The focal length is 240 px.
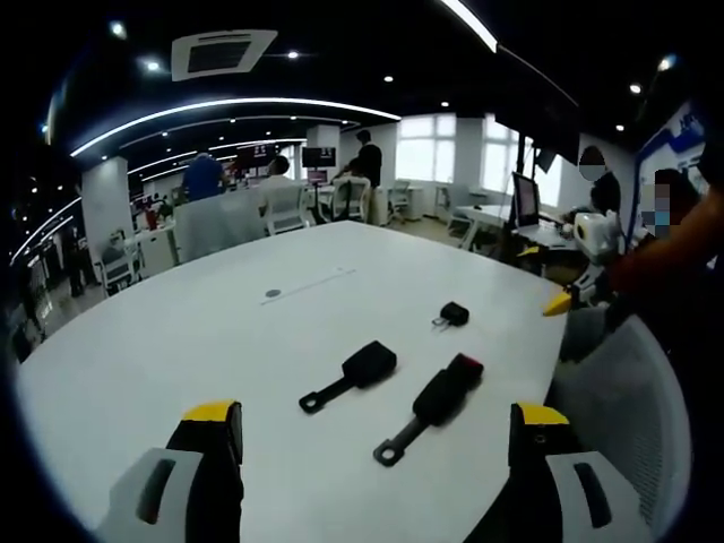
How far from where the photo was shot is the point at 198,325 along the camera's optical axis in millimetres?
424

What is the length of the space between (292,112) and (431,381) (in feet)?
18.785

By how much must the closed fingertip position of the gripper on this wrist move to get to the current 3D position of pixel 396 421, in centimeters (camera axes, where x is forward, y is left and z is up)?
(15.4, -2.6, -10.9)

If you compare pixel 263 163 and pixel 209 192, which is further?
pixel 263 163

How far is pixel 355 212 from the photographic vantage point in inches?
121.02

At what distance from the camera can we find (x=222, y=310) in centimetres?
48.1

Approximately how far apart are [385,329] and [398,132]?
18.760 ft

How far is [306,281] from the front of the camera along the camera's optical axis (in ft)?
2.012

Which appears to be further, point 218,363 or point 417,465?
point 218,363

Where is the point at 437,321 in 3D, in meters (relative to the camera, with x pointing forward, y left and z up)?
(0.460, -0.127, -0.065)

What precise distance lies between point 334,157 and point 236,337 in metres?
3.989

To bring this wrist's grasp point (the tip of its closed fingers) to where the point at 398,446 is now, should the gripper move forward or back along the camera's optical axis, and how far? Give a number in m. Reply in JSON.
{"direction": "forward", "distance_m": 0.119}

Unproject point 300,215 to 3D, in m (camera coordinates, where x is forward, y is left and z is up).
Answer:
(2.639, 0.860, 0.866)

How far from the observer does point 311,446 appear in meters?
0.233

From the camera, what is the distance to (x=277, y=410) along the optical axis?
275 millimetres

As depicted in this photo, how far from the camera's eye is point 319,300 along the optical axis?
20.85 inches

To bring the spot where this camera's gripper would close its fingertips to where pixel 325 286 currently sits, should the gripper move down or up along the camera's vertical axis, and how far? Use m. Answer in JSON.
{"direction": "up", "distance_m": 0.064}

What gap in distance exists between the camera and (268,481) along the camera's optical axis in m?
0.182

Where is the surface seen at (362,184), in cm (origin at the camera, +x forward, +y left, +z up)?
(286.3, 13.7, 133.2)

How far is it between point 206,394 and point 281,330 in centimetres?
19.0

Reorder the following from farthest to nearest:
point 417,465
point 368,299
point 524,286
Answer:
point 524,286, point 368,299, point 417,465

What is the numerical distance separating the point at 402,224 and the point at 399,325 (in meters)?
4.105

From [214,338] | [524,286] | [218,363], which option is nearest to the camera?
[218,363]

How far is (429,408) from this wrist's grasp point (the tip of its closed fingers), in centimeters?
18.5

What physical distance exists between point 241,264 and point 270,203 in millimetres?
2003

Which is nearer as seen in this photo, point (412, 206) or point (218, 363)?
point (218, 363)

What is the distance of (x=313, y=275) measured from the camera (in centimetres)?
64.6
